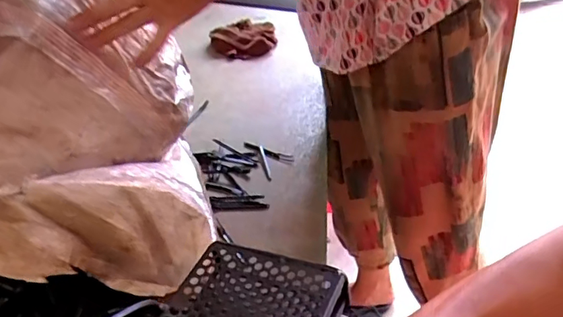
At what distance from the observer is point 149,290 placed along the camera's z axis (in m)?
0.53

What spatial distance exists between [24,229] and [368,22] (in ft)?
1.50

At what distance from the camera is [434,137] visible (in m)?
0.67

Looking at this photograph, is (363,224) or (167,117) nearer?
(167,117)

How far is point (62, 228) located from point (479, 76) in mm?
515

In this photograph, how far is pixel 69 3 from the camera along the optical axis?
0.55 meters

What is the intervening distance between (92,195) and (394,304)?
2.866ft

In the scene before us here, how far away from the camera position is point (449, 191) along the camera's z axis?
2.328 feet

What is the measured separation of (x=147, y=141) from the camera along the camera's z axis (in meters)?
0.62

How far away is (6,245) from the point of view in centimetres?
44.2

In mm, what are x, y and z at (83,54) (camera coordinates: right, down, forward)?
(-216, -113, 551)

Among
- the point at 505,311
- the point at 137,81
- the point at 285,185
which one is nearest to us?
the point at 505,311

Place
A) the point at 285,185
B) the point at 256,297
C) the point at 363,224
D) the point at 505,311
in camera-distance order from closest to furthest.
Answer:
the point at 505,311, the point at 256,297, the point at 285,185, the point at 363,224

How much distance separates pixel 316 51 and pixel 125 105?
30.9 cm

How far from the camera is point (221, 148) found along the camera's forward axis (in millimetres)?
782

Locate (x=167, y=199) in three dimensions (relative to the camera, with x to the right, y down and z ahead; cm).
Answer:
(-12.4, 4.4, 54.8)

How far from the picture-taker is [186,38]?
102.8cm

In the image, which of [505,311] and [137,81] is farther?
[137,81]

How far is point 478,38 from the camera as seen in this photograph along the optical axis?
60.3 cm

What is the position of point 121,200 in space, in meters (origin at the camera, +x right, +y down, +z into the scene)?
(-0.160, 0.042, 0.505)

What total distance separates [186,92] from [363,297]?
69.8cm

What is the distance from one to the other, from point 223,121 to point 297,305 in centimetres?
45.7

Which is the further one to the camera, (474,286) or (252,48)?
(252,48)
